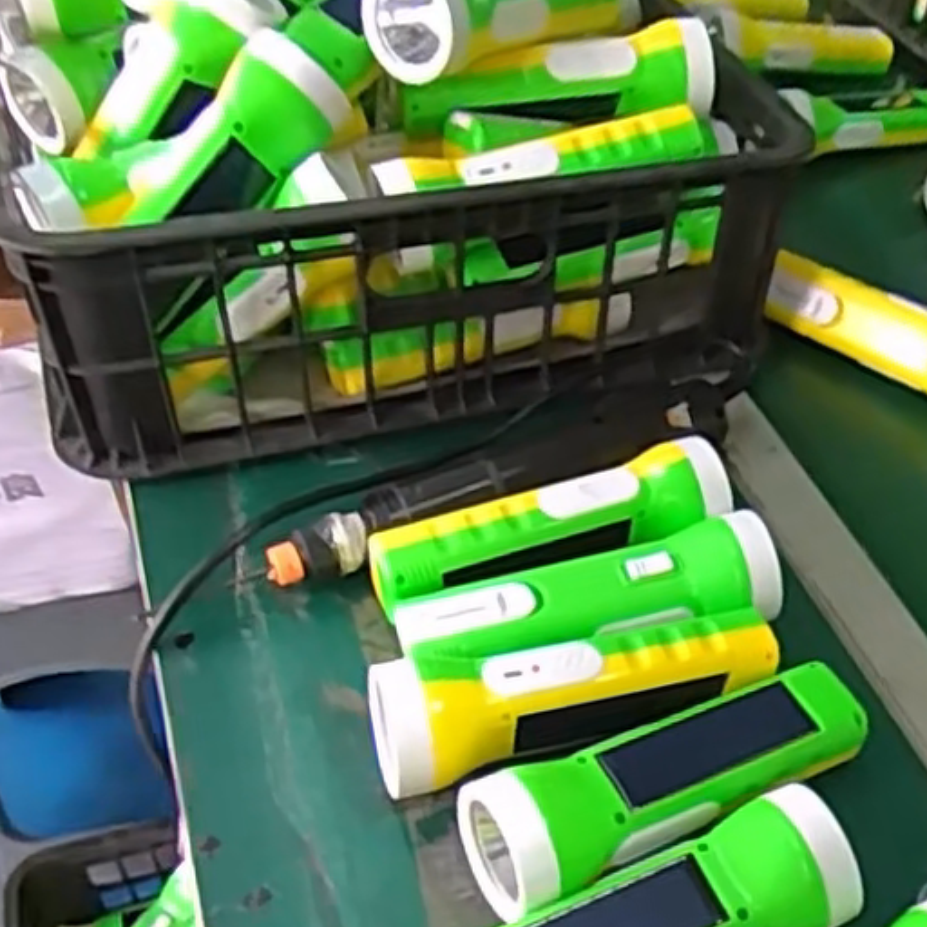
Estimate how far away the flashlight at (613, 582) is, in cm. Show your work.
Opposite edges: (395, 614), (780, 562)
Physical size ~ 17.3 cm
Size in the image = sqrt((780 - 395)**2 + (614 - 562)**2) = 388 px
Focal length ~ 1120 px
Depth = focal length * physical size / size in the image = 1120 * 17.3 / 388 = 49.9 cm
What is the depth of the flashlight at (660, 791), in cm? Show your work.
Opposite edges: (469, 864), (844, 682)
Physical size ~ 16.8 cm
Size in the image = sqrt((844 - 469)**2 + (864 - 682)**2) = 417 px
Depth = focal length * physical size / size in the image = 1120 * 16.8 / 417 = 45.1 cm
